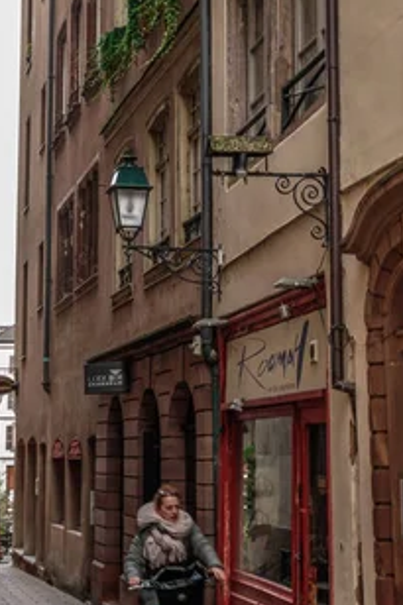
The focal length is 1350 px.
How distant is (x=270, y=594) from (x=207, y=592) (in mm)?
2036

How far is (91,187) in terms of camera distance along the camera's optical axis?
71.7ft

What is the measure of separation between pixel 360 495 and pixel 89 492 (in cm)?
1177

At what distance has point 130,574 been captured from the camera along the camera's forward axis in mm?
10225

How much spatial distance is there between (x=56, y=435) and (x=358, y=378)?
15686 mm

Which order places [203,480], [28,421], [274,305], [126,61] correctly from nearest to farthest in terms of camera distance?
[274,305] → [203,480] → [126,61] → [28,421]

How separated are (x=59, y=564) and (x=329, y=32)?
49.9 feet

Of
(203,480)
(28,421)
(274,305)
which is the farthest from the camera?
(28,421)

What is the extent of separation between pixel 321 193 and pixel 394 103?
5.42 ft

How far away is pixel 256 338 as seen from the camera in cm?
1228

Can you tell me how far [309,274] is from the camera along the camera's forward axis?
10.6m

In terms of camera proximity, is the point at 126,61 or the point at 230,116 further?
the point at 126,61

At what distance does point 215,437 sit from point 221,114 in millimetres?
3238

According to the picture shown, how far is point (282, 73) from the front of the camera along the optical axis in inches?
463

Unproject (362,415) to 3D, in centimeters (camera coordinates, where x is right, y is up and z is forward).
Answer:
(110, -77, 931)

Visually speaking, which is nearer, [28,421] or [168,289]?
[168,289]

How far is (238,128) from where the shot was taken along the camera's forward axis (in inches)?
523

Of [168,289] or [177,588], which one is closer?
[177,588]

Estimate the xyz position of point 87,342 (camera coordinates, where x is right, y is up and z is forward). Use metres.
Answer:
(-1.83, -0.64, 21.72)

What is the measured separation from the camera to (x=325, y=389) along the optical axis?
401 inches

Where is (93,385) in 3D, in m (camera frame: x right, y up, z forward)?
(-1.43, -1.10, 17.95)

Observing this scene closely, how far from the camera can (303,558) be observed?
10.9 meters

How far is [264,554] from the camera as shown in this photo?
12300 millimetres
